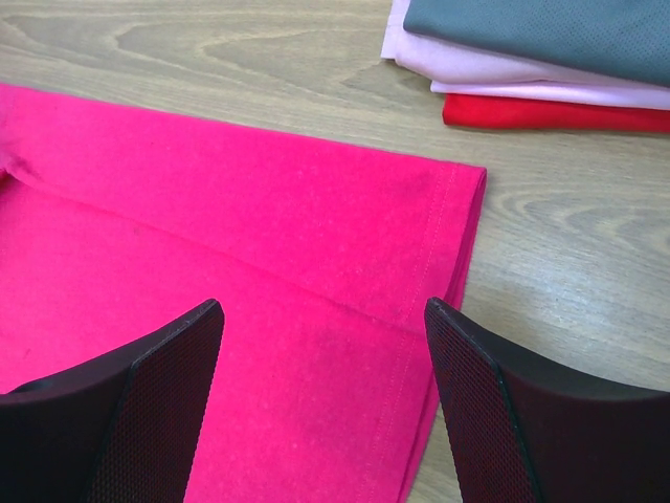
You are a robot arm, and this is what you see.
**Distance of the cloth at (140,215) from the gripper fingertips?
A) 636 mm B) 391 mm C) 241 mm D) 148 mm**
C

